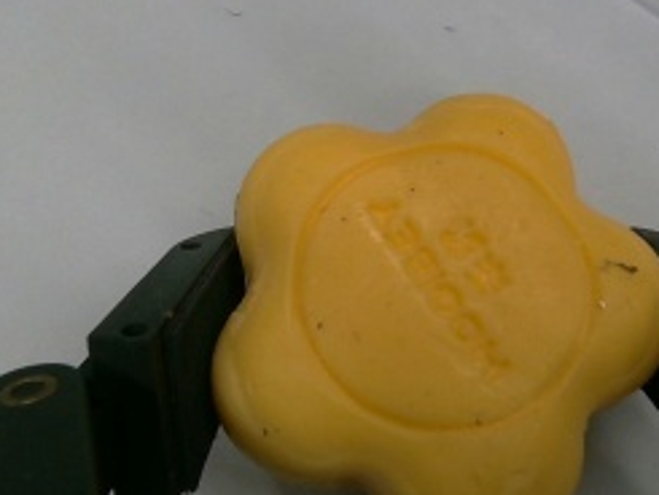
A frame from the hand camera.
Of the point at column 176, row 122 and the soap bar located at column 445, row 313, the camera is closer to the soap bar located at column 445, row 313.
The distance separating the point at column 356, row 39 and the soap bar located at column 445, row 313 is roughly 7.7 centimetres.
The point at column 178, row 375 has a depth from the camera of 6.8 centimetres.
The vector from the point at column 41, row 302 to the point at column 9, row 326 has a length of 0.7 centimetres.
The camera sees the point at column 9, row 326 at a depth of 11.0 centimetres.
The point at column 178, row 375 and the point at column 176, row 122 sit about 6.9 centimetres from each other.
